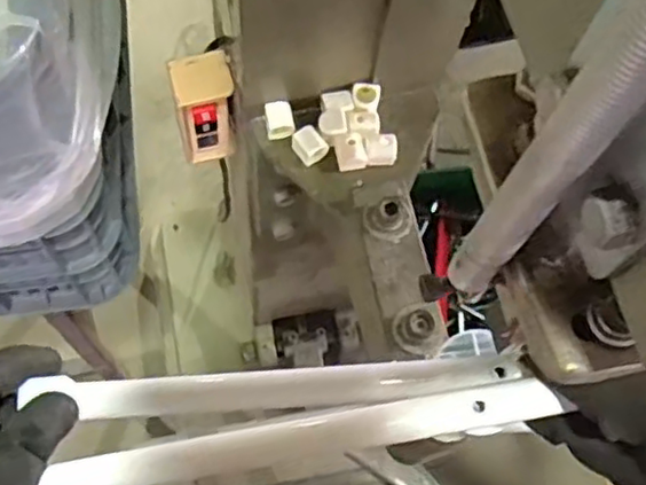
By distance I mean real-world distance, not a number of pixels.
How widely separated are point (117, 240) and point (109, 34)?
19.3cm

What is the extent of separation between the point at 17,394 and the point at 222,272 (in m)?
1.065

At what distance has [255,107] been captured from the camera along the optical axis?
569 mm

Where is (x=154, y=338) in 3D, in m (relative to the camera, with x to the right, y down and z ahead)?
(-0.334, 0.189, 1.450)

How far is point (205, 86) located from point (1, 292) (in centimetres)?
28.8

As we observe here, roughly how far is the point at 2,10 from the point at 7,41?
0.074 ft

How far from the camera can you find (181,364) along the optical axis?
1.307 metres

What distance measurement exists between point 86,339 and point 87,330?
2.7cm

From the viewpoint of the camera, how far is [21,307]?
728 millimetres

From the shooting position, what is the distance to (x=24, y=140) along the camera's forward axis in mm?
431

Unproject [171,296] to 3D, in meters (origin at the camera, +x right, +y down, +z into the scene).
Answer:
(-0.283, 0.100, 1.369)

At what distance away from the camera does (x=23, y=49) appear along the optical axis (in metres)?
0.377

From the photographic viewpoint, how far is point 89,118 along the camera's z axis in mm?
515

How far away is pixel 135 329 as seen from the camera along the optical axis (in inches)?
56.01

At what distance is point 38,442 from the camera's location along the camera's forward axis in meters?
0.293

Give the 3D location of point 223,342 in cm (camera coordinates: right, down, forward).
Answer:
(-18.0, 17.9, 134.0)

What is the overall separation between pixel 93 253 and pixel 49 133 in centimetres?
21.3

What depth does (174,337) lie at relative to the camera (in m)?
1.331
